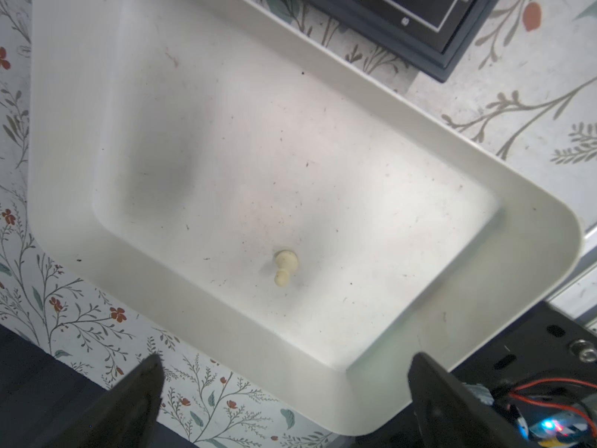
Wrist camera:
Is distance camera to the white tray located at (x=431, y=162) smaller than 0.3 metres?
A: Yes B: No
A
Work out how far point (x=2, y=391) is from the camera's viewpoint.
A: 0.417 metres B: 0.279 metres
B
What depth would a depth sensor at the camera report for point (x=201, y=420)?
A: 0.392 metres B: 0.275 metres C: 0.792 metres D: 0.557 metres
B
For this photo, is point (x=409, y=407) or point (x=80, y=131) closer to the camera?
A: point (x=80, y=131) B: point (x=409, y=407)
A
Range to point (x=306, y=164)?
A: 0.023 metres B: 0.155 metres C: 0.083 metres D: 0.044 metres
B
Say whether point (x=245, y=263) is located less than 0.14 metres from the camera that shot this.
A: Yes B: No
B
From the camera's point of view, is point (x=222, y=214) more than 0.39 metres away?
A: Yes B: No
B
